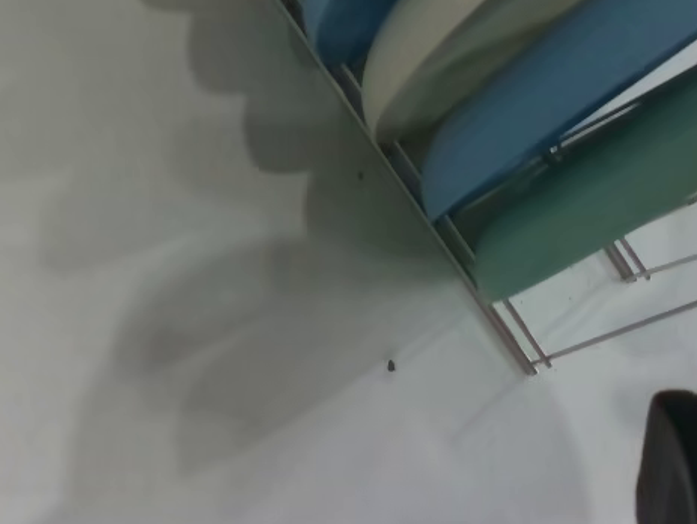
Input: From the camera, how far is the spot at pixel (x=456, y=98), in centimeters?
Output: 31.2 cm
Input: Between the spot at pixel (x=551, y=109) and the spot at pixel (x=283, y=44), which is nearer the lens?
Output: the spot at pixel (x=551, y=109)
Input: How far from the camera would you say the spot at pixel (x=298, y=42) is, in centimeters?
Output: 35.7 cm
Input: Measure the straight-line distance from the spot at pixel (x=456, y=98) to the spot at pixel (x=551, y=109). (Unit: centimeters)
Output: 7.1 cm
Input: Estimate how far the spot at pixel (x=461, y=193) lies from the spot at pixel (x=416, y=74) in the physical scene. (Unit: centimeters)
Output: 3.9 cm
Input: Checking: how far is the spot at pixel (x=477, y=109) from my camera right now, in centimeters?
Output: 26.9 cm
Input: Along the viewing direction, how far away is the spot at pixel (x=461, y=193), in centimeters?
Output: 28.1 cm
